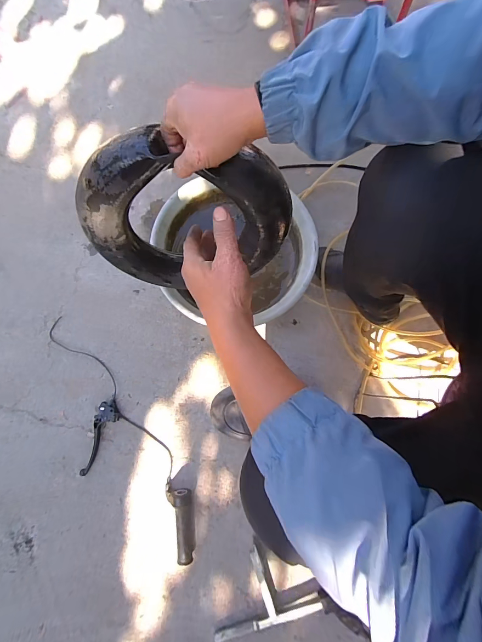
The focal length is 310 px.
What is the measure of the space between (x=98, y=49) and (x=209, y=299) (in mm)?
1151

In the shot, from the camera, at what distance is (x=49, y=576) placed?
681 mm

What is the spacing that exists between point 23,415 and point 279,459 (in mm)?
755

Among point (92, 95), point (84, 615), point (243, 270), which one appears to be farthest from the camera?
point (92, 95)

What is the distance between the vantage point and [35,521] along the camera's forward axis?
0.703 m

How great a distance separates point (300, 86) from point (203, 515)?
79.3cm

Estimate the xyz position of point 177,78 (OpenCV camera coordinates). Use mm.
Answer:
(-208, -784, 937)

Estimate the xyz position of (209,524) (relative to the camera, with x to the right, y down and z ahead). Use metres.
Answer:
(-0.076, 0.450, 0.715)

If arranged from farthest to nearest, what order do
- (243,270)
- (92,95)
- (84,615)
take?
(92,95) > (84,615) > (243,270)

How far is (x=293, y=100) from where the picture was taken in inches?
10.75

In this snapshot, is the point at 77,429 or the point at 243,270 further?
the point at 77,429

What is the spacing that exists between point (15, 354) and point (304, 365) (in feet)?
2.403

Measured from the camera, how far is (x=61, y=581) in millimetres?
678

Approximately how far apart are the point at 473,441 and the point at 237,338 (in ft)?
1.012

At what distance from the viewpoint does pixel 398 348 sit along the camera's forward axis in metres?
0.811

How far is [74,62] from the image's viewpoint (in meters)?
0.926

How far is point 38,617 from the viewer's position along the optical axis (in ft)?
2.185

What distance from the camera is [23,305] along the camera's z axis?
771mm

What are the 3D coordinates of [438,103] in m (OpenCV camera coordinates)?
(0.163, -0.183, 0.263)

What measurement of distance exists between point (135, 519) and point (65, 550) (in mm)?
167

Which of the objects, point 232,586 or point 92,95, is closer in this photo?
point 232,586

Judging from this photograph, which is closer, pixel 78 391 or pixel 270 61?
pixel 78 391

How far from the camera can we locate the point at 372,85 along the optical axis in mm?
260
